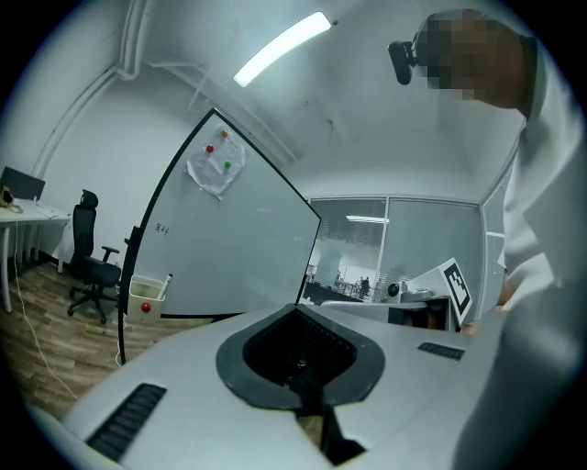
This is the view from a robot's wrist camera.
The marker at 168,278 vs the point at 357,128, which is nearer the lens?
marker at 168,278

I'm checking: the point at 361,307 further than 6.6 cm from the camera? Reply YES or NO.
YES.

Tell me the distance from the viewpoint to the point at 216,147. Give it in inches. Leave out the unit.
19.4

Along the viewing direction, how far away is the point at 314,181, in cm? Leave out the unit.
246.1

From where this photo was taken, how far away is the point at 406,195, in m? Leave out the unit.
1.478

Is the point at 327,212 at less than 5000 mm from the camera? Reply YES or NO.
YES.

